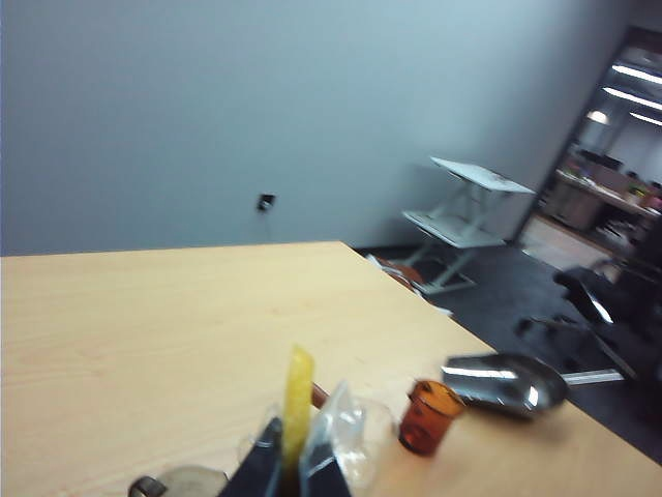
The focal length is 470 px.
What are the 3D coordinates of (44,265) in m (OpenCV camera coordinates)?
(-0.362, 0.019, 0.580)

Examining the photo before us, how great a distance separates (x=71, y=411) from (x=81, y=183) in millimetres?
1485

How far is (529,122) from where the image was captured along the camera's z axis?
3.631 meters

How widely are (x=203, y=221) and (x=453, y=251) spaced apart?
1933 mm

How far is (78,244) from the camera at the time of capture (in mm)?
1776

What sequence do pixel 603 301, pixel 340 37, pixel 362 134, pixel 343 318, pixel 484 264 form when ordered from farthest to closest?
pixel 484 264 > pixel 603 301 > pixel 362 134 > pixel 340 37 > pixel 343 318

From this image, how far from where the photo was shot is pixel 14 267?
0.554 m

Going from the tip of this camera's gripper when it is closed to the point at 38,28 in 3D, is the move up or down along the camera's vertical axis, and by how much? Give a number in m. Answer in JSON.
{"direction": "up", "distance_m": 0.675}

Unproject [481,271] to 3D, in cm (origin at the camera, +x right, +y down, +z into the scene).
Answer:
(110.7, 17.2, 367.5)

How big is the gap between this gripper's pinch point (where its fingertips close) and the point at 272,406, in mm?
425

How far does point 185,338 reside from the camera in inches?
21.58

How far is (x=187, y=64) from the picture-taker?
171.1 centimetres

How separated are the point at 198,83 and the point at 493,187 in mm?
1725

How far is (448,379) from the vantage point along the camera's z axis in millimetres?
649

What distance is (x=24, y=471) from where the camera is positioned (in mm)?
343

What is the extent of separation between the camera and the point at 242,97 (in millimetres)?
1936

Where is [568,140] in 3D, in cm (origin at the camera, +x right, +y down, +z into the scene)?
(205.4, -98.4, 424.4)

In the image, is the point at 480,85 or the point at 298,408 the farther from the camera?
the point at 480,85

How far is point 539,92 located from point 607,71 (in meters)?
1.038

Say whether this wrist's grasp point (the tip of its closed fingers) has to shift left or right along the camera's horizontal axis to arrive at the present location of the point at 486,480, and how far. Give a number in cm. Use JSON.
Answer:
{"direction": "right", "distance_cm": 16.7}

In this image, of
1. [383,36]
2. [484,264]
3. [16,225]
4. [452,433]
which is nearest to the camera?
[452,433]

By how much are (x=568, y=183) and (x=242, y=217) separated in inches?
154.19

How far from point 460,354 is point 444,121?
2.425 m

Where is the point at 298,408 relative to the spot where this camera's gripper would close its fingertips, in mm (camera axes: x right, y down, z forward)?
(1, -5, 4)

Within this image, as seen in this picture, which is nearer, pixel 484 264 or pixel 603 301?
pixel 603 301

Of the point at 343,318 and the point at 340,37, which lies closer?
the point at 343,318

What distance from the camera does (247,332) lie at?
23.62 inches
